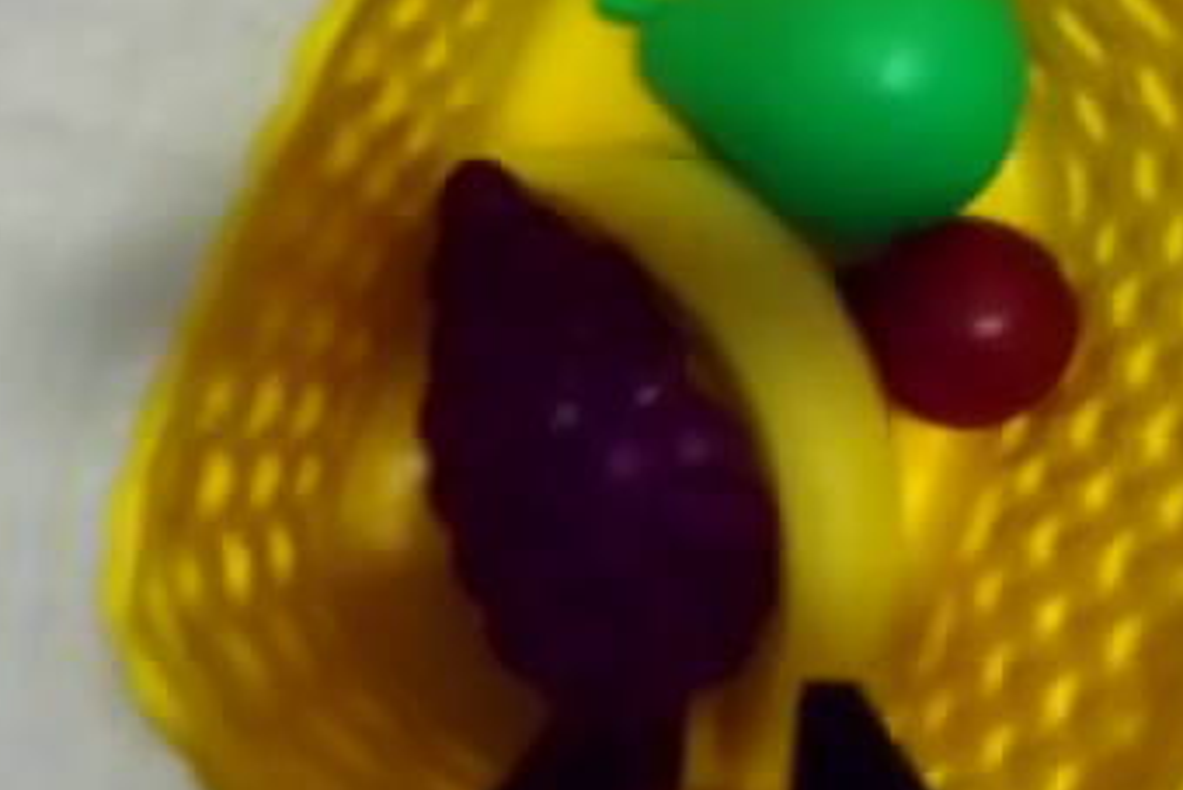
(1) Estimate the width of the small red fruit @ (962,301): is it above 6 centimeters?
Solution: No.
(2) If you start at the yellow basket @ (1101,516) and move toward the small red fruit @ (962,301) in the picture, do you go down or up?
Solution: Up.
